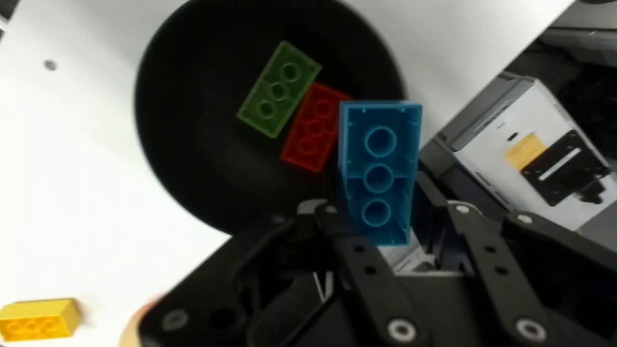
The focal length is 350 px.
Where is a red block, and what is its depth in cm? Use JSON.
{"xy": [315, 127], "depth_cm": 25.4}
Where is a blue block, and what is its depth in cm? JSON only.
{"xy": [378, 160], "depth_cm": 15.6}
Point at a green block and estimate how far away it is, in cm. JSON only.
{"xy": [279, 90], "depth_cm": 25.6}
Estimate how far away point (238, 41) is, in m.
0.253
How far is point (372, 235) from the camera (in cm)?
16.1
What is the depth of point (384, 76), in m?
0.223
